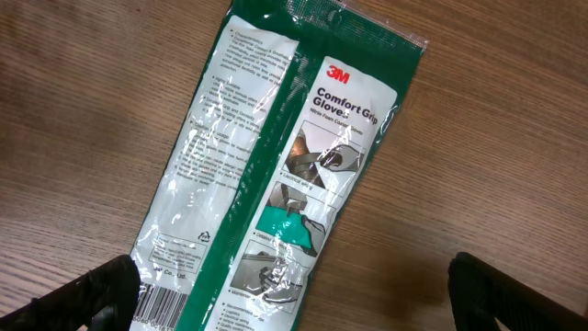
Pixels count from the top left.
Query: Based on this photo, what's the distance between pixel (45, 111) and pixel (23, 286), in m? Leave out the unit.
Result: 0.129
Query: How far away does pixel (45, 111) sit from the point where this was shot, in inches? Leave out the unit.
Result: 8.1
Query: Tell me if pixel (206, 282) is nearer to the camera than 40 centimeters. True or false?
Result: true
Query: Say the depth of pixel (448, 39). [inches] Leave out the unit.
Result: 9.0
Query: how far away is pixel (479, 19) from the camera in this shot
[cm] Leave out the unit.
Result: 22.8
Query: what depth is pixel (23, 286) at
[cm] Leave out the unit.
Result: 21.7
